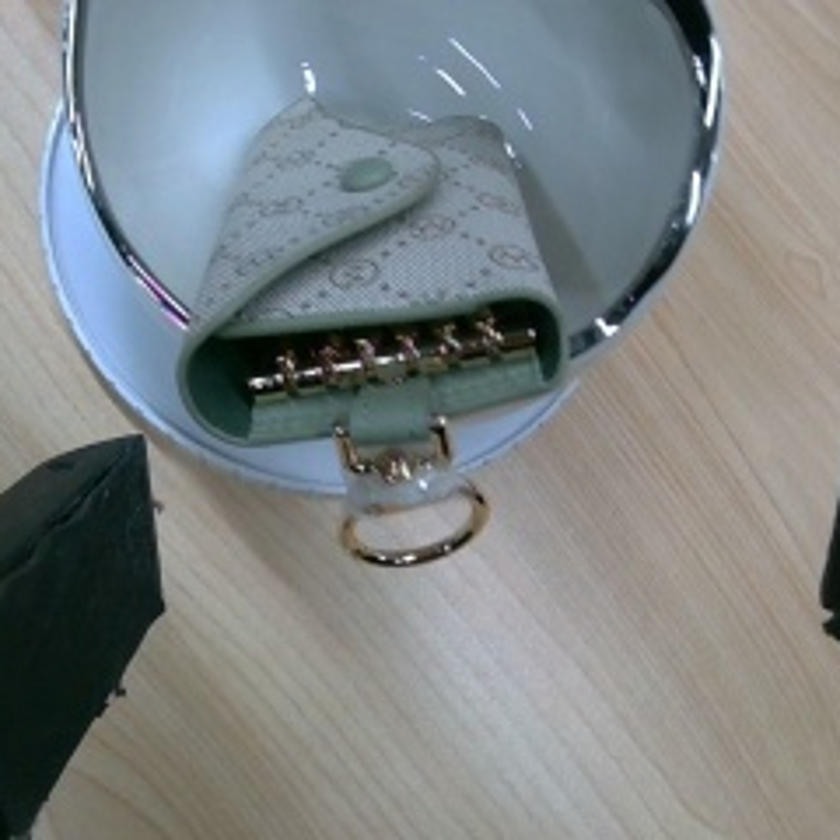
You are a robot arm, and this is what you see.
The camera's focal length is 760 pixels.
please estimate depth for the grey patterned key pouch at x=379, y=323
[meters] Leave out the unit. 0.121
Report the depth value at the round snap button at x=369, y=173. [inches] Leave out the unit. 5.6
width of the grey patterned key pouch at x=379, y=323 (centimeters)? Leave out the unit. 5.5
